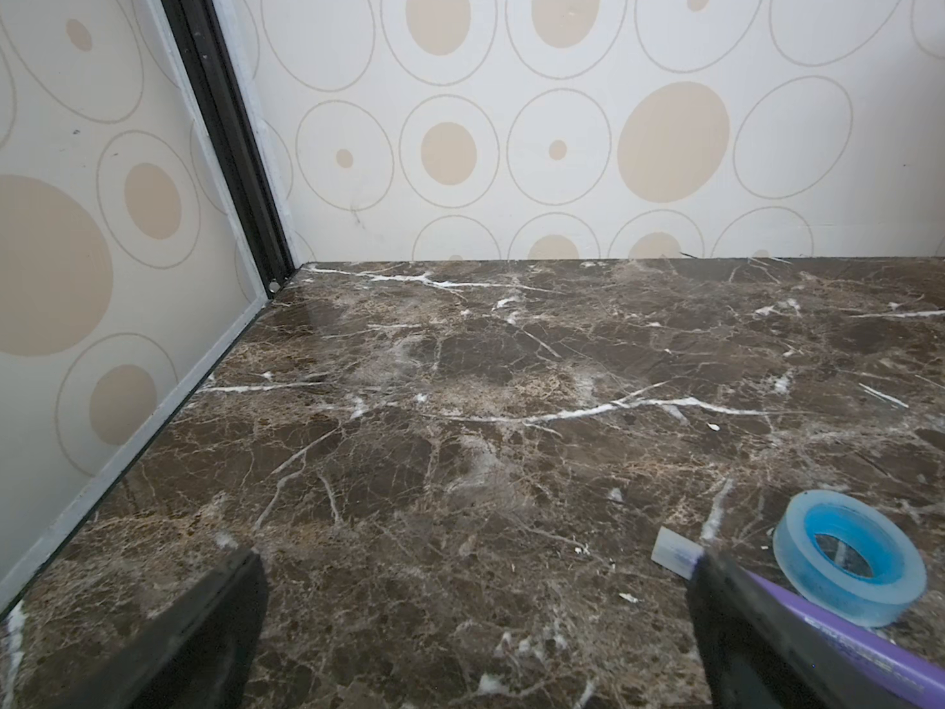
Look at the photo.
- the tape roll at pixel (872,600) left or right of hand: right
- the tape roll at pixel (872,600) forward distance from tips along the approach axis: 44 mm
